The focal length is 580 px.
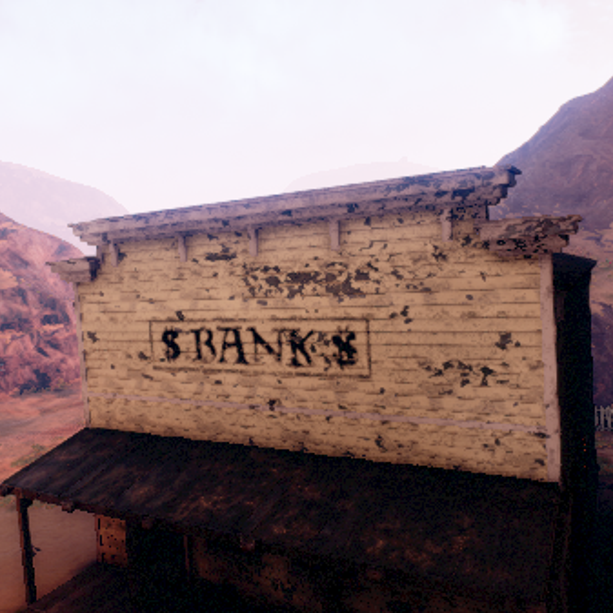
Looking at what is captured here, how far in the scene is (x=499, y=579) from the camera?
720 cm

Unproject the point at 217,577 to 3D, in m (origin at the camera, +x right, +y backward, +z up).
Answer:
(-1.87, -12.09, -5.61)

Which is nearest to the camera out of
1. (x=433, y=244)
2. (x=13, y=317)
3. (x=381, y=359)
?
(x=433, y=244)

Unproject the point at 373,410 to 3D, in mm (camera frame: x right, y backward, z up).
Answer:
(1132, -10064, -1775)

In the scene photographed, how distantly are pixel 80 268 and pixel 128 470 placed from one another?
4.53 meters

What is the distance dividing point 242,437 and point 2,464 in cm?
1762

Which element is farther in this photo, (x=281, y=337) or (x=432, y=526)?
(x=281, y=337)

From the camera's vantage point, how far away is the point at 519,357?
8863 millimetres

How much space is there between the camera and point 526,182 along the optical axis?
51.4 metres

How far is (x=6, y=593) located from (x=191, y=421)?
7390 millimetres

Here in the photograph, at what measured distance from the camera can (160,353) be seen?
1221 centimetres

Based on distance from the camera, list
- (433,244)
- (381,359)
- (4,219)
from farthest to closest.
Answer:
(4,219), (381,359), (433,244)

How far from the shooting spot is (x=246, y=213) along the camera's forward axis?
10483 mm

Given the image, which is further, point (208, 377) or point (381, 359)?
point (208, 377)

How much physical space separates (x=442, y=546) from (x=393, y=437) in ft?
7.53

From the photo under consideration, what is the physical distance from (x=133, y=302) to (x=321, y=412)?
4856mm

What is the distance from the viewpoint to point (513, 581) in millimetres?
7142

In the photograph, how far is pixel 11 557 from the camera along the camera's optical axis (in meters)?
16.2

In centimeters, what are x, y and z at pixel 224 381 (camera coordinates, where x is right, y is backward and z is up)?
(-164, -1149, -148)

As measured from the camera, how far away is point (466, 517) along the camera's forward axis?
329 inches

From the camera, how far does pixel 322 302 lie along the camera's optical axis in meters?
10.3

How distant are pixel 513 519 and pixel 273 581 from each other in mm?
5351

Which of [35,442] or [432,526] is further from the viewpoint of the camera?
[35,442]
